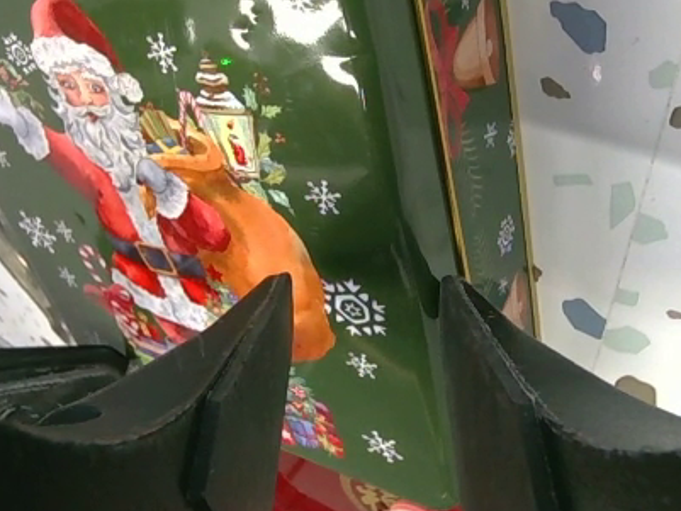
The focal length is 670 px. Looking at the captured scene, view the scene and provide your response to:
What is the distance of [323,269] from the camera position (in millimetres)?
156

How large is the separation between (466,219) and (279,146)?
47 millimetres

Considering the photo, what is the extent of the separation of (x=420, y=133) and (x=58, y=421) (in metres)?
0.09

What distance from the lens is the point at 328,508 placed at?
0.41m

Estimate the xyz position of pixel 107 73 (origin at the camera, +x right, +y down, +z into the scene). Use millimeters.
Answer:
(-54, -42, 155)

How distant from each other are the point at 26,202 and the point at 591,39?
17.8 cm

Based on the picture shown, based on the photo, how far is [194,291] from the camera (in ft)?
0.63

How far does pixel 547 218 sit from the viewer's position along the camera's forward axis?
187 mm

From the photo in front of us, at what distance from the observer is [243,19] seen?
0.12 meters

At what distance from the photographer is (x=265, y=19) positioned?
12.2 cm

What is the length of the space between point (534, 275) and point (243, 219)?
9.4 centimetres

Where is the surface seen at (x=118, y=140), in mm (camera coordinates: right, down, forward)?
(-56, -29, 168)

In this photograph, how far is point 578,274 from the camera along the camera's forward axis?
0.632ft

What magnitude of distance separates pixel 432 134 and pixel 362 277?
0.119 ft

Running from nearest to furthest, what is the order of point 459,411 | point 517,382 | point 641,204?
point 517,382 < point 459,411 < point 641,204

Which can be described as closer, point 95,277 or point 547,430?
point 547,430

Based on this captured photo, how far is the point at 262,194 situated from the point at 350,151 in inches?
1.15

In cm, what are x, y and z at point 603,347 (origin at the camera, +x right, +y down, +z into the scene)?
(8.1, 2.8, 20.4)

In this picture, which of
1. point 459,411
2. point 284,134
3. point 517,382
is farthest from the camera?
point 284,134

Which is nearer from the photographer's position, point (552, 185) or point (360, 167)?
point (360, 167)

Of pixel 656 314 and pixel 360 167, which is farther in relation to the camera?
pixel 656 314

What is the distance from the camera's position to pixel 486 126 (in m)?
0.16

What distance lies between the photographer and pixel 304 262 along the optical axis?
158 millimetres
